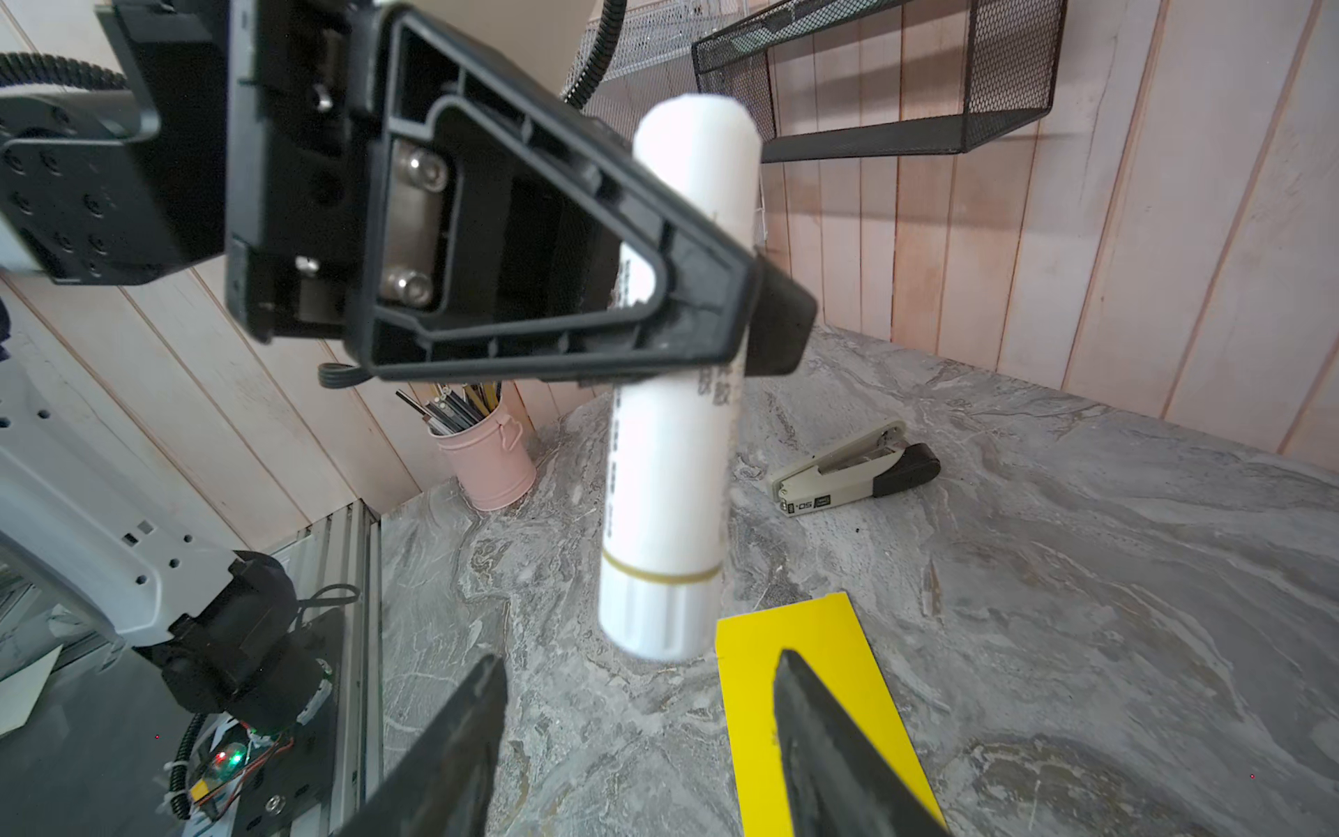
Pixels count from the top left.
The grey stapler is approximately six centimetres in width.
Along the camera's viewing axis, the white glue stick is seven centimetres out.
Judging from the image, the grey stapler is about fifteen centimetres long.
